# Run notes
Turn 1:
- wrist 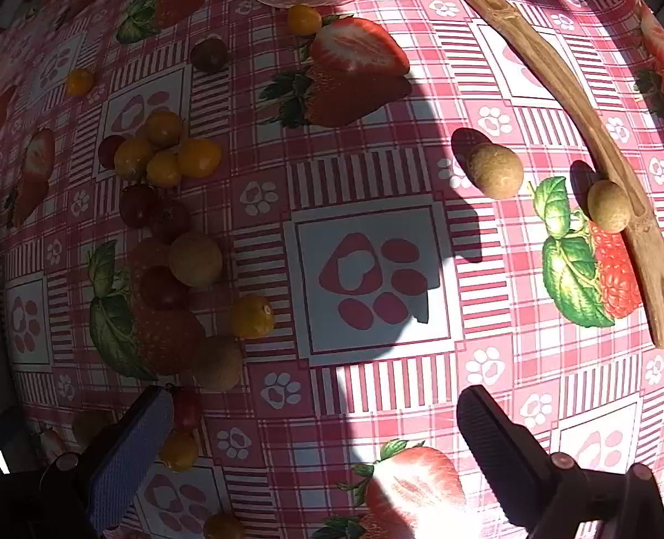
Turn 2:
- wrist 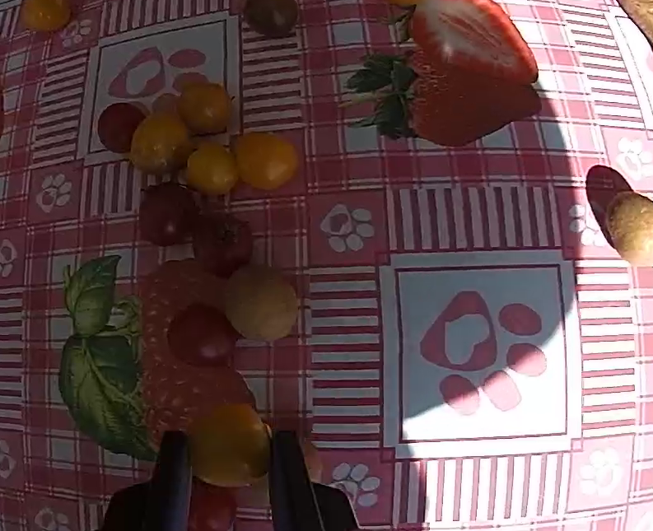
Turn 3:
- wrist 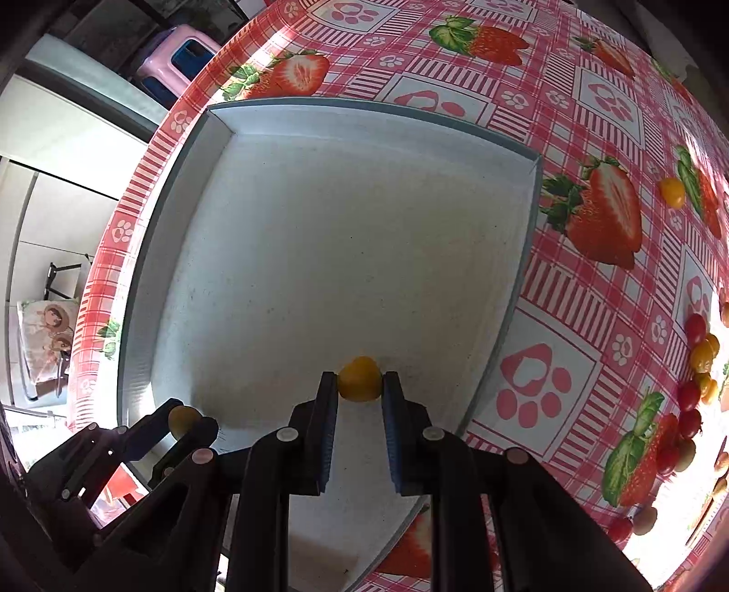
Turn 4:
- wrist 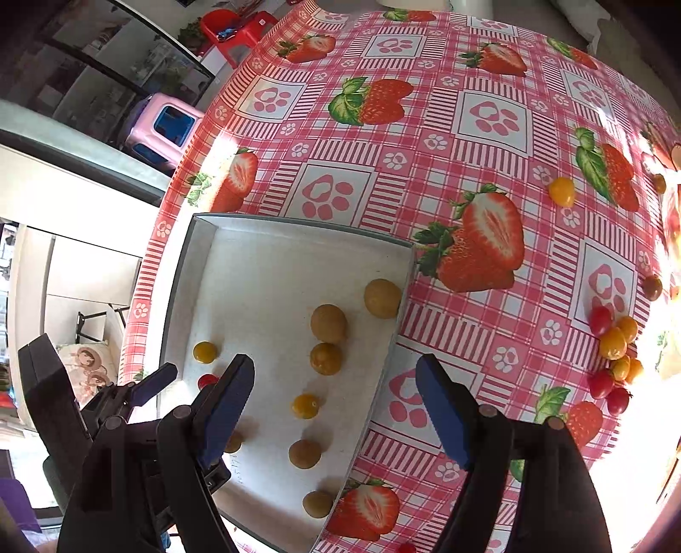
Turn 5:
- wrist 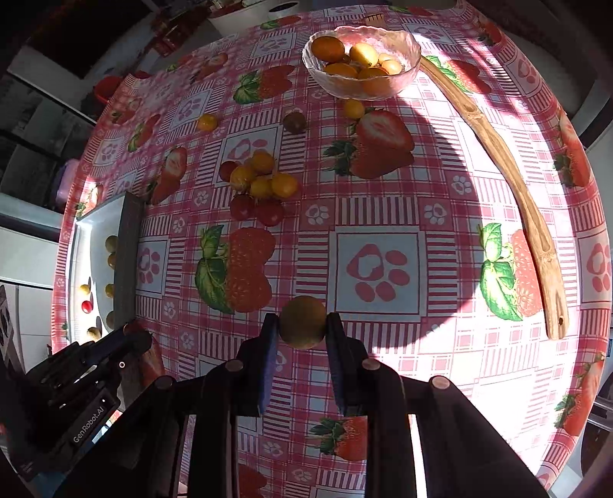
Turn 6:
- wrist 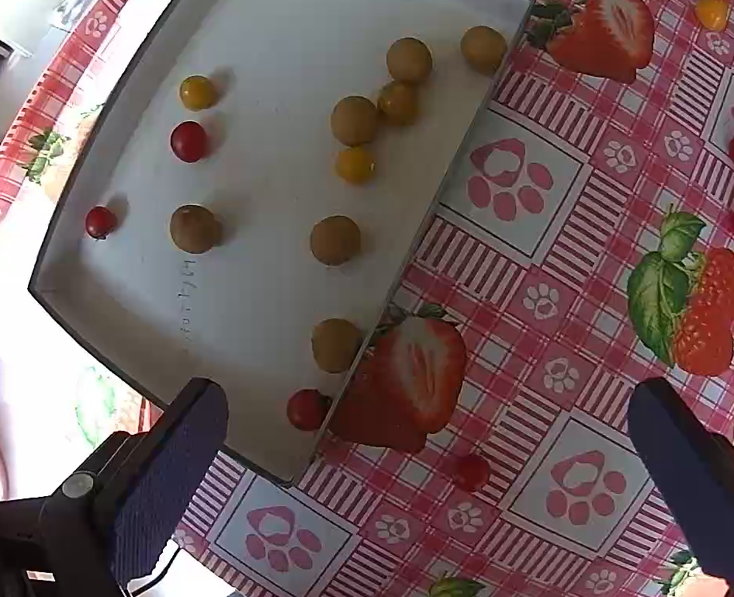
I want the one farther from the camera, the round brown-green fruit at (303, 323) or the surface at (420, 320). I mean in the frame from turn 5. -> the surface at (420, 320)
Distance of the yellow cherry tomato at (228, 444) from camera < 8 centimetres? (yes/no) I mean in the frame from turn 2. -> no
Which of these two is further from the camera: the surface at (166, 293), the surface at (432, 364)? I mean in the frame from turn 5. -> the surface at (166, 293)
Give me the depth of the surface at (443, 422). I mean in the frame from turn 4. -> 8 centimetres
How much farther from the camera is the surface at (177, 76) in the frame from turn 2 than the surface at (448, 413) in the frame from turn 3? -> 8 centimetres
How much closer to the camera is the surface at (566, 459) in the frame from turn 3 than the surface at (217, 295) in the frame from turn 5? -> 9 centimetres
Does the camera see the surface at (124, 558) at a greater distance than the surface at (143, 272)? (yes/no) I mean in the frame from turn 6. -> no
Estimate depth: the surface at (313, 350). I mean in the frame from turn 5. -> 17 centimetres
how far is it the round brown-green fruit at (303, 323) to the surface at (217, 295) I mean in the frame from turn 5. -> 12 centimetres
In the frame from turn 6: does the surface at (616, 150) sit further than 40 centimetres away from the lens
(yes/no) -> no
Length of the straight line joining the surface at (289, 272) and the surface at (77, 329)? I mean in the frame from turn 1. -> 15 centimetres
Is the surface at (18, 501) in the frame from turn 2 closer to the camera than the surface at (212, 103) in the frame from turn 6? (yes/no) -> yes
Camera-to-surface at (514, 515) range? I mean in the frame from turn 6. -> 24 centimetres
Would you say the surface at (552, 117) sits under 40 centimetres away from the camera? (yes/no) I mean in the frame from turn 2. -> yes
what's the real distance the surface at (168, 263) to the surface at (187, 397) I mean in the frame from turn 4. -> 15 centimetres
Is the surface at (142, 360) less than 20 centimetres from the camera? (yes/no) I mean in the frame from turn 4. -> no
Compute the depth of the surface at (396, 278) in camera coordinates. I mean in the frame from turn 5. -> 17 centimetres
